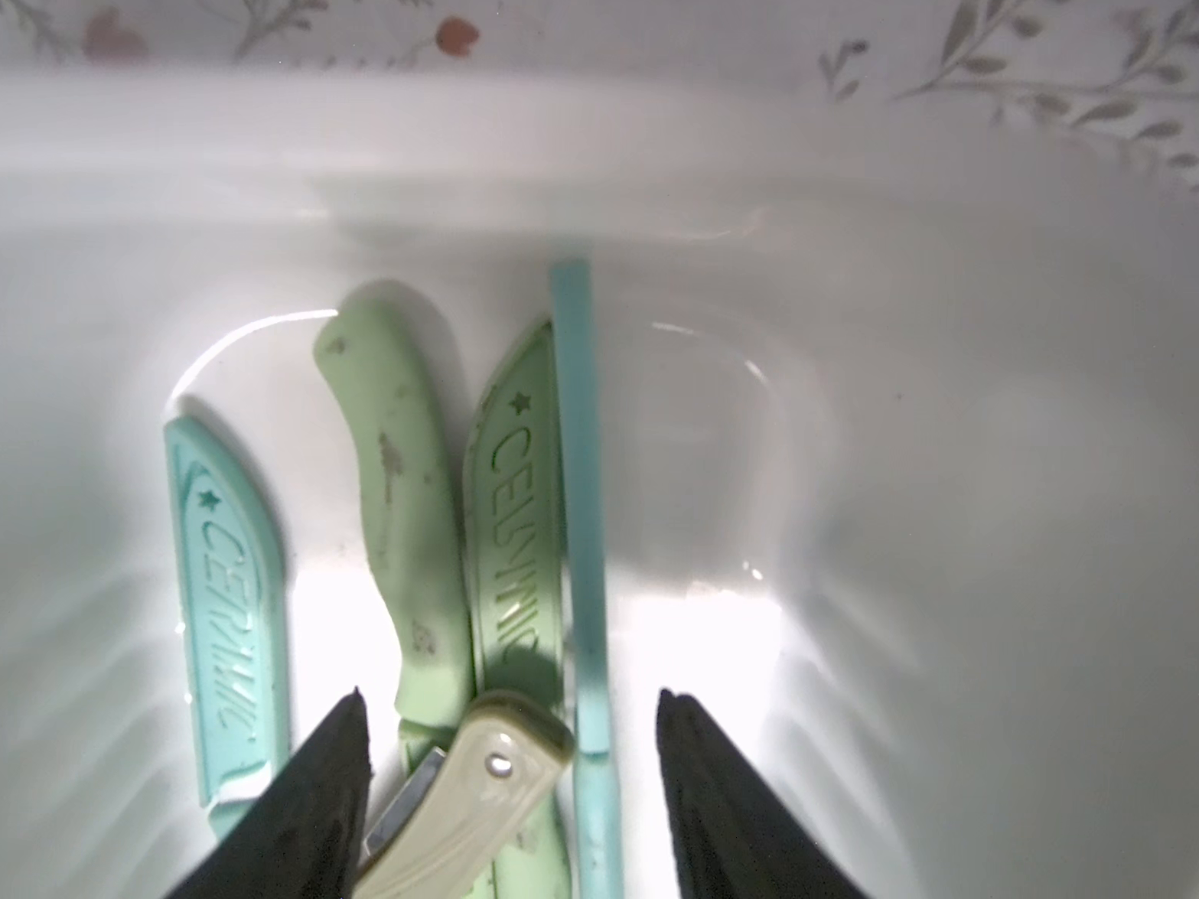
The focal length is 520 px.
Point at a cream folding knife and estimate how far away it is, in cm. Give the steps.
Pixel: (487, 783)
Edges: (414, 773), (501, 846)
Apparent size = √((501 - 414)² + (846 - 773)²) = 114 px
True size ≈ 2.4 cm
Depth = focal length · true size / apparent size = 520 · 2.4 / 114 = 10.9 cm
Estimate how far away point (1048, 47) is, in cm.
9.0
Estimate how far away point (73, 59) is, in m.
0.088
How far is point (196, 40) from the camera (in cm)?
8.8
